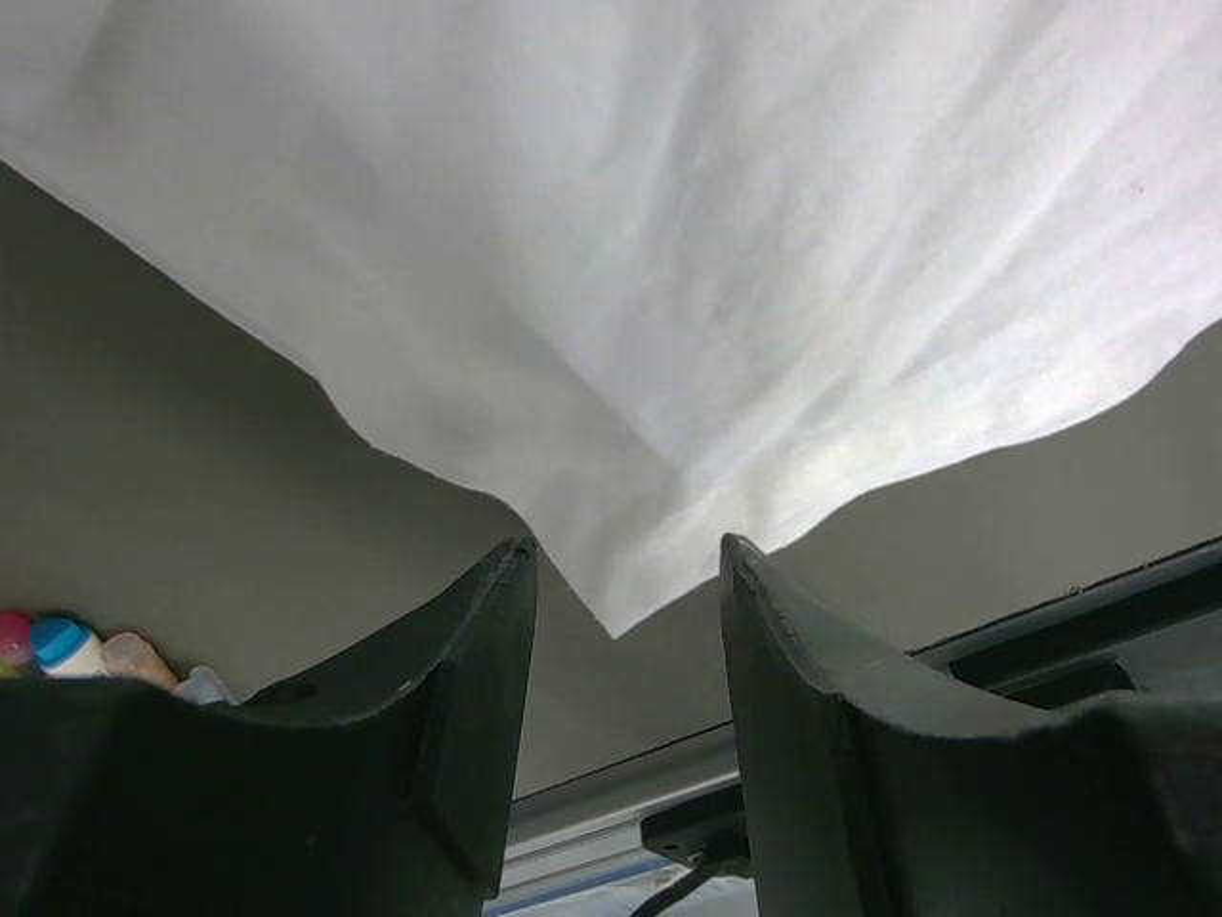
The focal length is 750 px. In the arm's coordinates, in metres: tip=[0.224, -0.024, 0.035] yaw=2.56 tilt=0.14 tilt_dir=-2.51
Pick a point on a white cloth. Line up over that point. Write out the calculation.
White cloth: pixel (676, 272)
Going straight down, the gripper lands at: (621, 471)
Gap right in the image ≈ 0.011 m
Gap up in the image ≈ 0.049 m
Image right, in the arm's axes = (cos(yaw), sin(yaw)) = (cos(2.56), sin(2.56)) = (-0.836, 0.549)
Image up, in the arm's axes = (-sin(yaw), cos(yaw)) = (-0.549, -0.836)
Move = gap right × image right + gap up × image up = 0.011 × (-0.836, 0.549) + 0.049 × (-0.549, -0.836) = (-0.036, -0.035) m
Goal = tip + move = (0.224, -0.024) + (-0.036, -0.035) = (0.188, -0.059) m
Distance to move = √((-0.036)² + (-0.035)²) = 0.050 m
Already lined up (within 0.02 m)? 0.050 ≥ 0.02, so no
